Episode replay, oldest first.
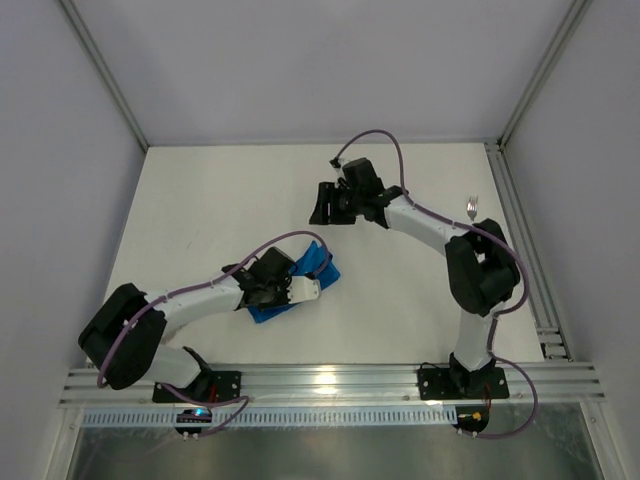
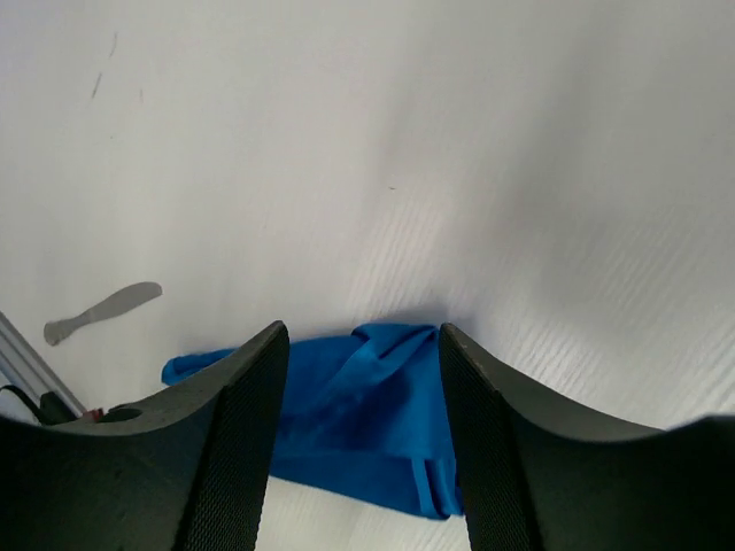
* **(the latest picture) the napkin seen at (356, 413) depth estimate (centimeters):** 25
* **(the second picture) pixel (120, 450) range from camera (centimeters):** 5
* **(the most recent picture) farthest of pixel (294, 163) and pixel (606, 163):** pixel (294, 163)
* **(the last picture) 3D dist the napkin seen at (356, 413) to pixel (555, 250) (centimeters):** 14
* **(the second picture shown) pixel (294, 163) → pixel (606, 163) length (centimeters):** 17
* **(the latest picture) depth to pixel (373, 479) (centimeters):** 27
